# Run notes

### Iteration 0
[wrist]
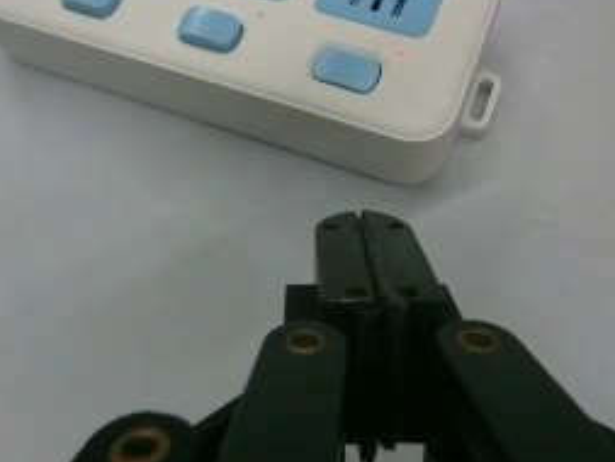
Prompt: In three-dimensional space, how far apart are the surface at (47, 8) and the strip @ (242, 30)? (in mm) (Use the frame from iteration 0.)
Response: about 64mm


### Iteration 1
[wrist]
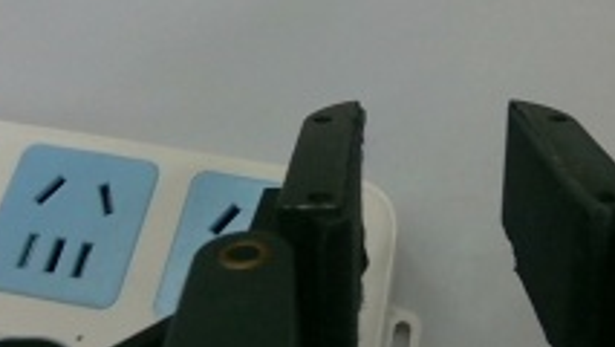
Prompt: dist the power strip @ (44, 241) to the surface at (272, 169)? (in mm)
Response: about 53mm

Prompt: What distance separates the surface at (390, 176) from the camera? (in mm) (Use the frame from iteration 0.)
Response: about 157mm

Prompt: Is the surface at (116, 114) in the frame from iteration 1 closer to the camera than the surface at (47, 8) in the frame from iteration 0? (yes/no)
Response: no


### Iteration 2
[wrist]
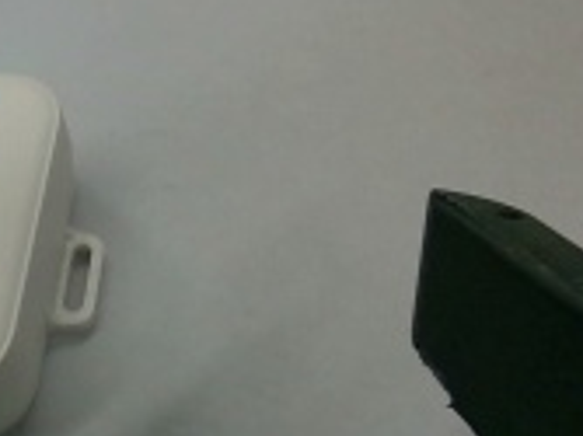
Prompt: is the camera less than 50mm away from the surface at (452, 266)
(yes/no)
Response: no

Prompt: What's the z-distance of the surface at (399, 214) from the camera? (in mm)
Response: about 182mm

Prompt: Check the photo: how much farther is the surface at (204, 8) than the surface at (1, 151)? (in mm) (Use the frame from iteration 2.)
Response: about 69mm

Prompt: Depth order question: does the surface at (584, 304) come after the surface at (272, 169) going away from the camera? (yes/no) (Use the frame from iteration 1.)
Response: no

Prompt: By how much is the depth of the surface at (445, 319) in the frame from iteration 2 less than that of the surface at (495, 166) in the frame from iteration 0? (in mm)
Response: 64mm

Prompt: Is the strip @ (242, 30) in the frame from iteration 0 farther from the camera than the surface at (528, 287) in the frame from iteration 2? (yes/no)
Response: yes

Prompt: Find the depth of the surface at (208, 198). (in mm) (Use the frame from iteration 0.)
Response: about 167mm

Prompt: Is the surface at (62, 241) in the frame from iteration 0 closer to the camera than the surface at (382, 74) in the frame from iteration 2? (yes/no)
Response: yes

